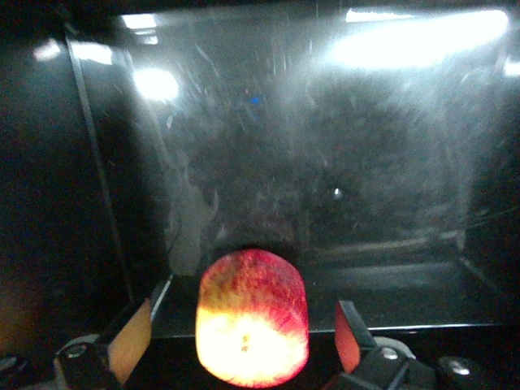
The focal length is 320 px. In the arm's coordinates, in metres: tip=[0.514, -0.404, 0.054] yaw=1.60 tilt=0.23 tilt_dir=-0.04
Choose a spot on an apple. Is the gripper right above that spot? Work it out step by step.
Apple: pixel (252, 325)
Where the gripper would land: (242, 317)
Offset right in the picture ≈ 0.006 m
Offset up in the picture ≈ 0.004 m
Picture right, in the arm's axes = (cos(yaw), sin(yaw)) = (cos(1.60), sin(1.60)) = (-0.029, 1.000)
Picture up, in the arm's axes = (-sin(yaw), cos(yaw)) = (-1.000, -0.029)
Move = offset right * picture right + offset up * picture up = 0.006 * (-0.029, 1.000) + 0.004 * (-1.000, -0.029) = (-0.004, 0.006) m
Goal = tip + move = (0.514, -0.404) + (-0.004, 0.006) = (0.510, -0.398) m
Length of the move = sqrt((-0.004)^2 + 0.006^2) = 0.007 m
Lined up (within 0.02 m)? 0.007 < 0.02, so yes
